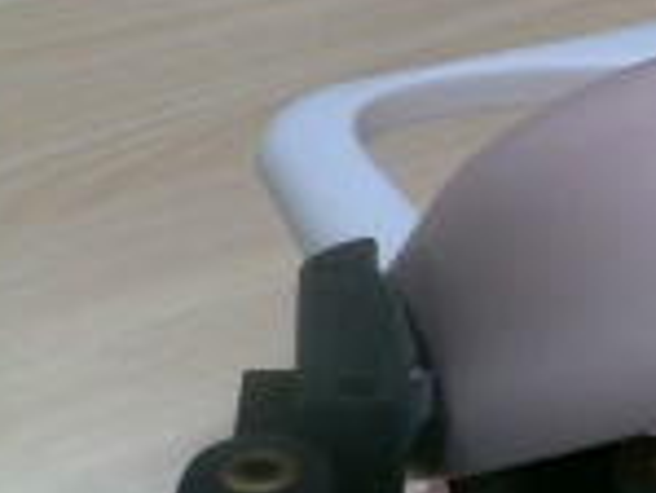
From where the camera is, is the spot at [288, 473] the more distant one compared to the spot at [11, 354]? No
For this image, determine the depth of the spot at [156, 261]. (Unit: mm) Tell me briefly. Roughly 355mm.
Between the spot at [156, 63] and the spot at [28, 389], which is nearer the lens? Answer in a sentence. The spot at [28, 389] is in front.
